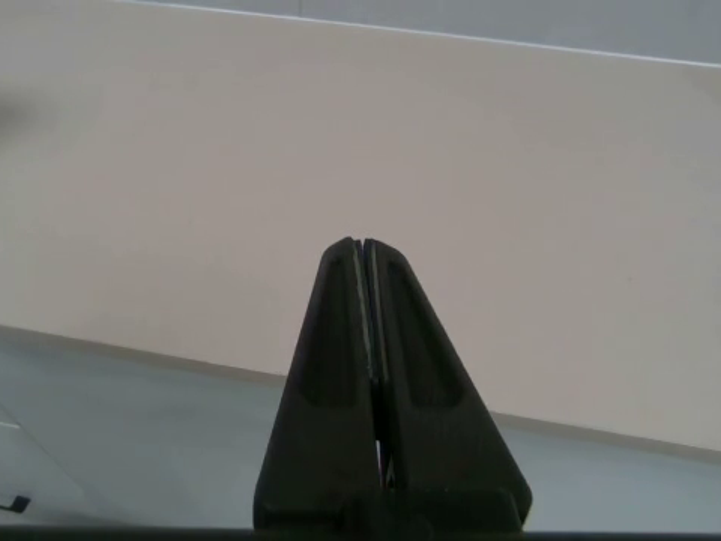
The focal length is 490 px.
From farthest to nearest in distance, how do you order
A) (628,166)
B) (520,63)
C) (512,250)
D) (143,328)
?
(520,63) → (628,166) → (512,250) → (143,328)

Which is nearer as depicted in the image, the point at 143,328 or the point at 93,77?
the point at 143,328

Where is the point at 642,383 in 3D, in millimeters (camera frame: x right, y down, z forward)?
(201, 81, 366)

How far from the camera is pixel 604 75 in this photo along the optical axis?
2.260 ft

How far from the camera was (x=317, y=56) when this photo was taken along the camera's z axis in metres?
0.664

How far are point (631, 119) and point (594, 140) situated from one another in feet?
0.257

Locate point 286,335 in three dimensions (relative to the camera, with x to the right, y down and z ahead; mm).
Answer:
(-56, 49, 363)

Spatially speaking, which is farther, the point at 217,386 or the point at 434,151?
the point at 434,151

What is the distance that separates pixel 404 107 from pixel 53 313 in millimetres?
437

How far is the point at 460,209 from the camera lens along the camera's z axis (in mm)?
477

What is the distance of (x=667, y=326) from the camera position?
1.322ft

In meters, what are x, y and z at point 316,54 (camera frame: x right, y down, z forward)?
(-0.062, -0.294, 0.667)

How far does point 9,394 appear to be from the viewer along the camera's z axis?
1.521 feet

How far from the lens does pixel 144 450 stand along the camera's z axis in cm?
53.4

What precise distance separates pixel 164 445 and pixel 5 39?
0.570 metres

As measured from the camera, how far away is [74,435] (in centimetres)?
53.0

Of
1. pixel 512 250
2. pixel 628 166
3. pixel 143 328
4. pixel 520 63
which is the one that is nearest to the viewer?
pixel 143 328

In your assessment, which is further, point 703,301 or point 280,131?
point 280,131

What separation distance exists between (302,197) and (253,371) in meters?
0.188

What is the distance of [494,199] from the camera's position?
1.613 ft

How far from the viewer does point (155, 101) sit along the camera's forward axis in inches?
21.82

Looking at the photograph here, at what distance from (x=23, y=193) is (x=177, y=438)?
28.0 centimetres

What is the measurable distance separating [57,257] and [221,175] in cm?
16.6
